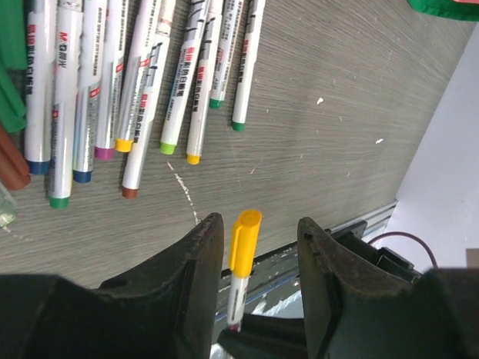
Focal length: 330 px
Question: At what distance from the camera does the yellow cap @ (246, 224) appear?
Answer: 16.9 centimetres

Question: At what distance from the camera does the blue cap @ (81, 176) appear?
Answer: 17.7 centimetres

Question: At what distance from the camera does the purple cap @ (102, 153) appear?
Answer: 18.1 centimetres

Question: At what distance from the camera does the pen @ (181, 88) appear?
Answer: 20.0 centimetres

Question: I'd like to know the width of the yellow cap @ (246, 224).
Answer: 1.3 centimetres

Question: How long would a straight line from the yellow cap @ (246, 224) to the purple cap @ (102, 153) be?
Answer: 8.9 centimetres

